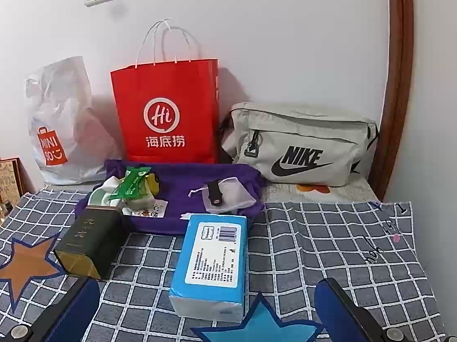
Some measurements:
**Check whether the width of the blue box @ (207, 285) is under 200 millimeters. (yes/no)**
Yes.

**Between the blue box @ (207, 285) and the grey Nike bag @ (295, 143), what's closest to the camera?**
The blue box.

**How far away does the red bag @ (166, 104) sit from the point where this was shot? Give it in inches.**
20.8 inches.

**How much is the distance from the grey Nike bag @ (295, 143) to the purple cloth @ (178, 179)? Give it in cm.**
28.3 centimeters.

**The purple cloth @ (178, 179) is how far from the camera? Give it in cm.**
59.9 centimeters.

